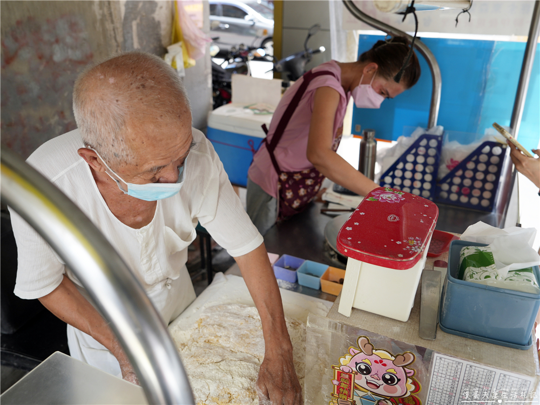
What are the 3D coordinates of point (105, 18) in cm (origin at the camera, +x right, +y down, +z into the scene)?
(-134, -149, 327)

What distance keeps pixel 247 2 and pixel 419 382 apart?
11.8 m

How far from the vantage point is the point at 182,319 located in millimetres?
1354

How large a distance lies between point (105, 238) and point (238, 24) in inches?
440

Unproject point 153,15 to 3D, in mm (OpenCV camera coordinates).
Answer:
(-1085, -1744, 3748)

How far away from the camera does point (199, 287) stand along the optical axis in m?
3.02

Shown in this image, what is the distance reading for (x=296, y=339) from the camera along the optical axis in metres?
1.24

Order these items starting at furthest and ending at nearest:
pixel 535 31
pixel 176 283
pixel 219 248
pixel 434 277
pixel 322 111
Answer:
pixel 219 248 > pixel 535 31 > pixel 322 111 > pixel 176 283 > pixel 434 277

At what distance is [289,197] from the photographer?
2.15 m

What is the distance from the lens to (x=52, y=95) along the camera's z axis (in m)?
2.97

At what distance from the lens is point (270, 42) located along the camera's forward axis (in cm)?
873

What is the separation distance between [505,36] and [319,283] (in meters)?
2.07

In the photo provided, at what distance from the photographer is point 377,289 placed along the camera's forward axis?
0.81 meters

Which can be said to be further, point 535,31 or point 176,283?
point 535,31

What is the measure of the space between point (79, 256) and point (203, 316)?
107 centimetres

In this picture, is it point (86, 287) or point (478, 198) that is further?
point (478, 198)

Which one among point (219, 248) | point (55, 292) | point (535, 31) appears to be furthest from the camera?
point (219, 248)

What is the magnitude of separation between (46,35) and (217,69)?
11.1 ft

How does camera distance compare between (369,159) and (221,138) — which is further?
(221,138)

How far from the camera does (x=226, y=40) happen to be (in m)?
10.4

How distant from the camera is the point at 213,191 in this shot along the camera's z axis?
4.09ft

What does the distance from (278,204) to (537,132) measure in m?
1.46

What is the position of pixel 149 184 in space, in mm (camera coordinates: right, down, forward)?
(-296, -45, 990)
